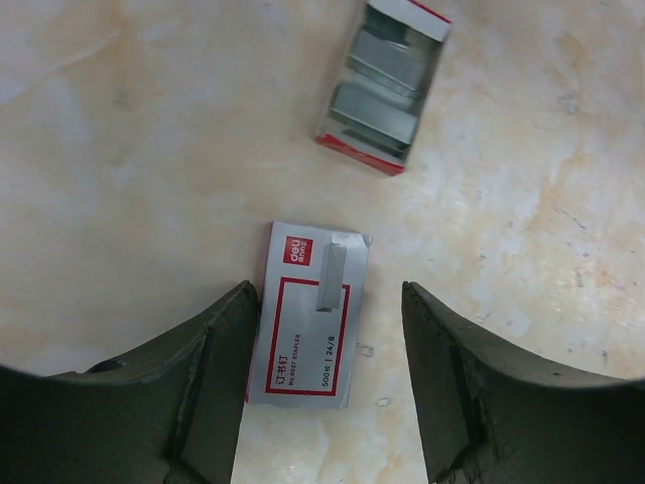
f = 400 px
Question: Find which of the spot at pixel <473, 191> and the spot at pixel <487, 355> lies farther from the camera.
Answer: The spot at pixel <473, 191>.

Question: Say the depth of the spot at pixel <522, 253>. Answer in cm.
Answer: 18.5 cm.

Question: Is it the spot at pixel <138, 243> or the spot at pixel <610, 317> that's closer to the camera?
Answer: The spot at pixel <138, 243>.

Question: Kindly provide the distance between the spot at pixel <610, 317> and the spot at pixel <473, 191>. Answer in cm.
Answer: 10.3 cm.

